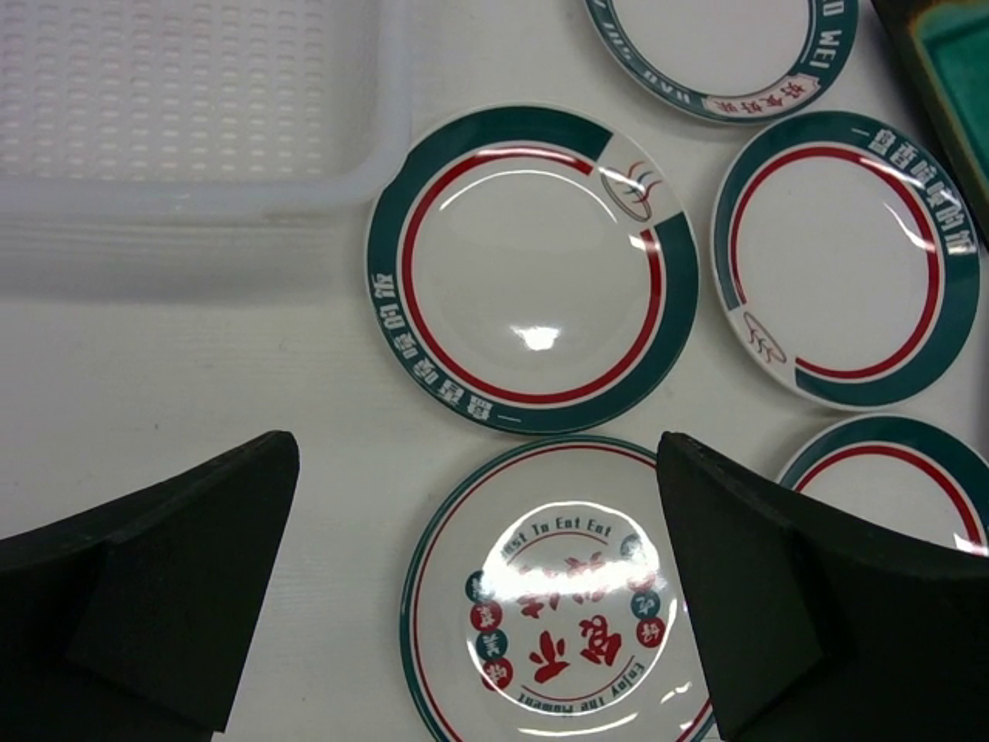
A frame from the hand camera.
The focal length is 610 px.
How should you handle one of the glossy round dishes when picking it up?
Grip the rim gently; avoid dropping it.
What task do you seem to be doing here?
I seem to be picking up or sorting plates on a white table.
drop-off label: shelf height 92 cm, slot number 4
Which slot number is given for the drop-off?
The drop-off slot number is 4.
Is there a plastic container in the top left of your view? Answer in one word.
Yes
I'd like the distance from the camera to the translucent plastic bin at (187,203).
~236 mm
Tell me how wide the teal-rimmed plate at (533,263) is.
~197 mm
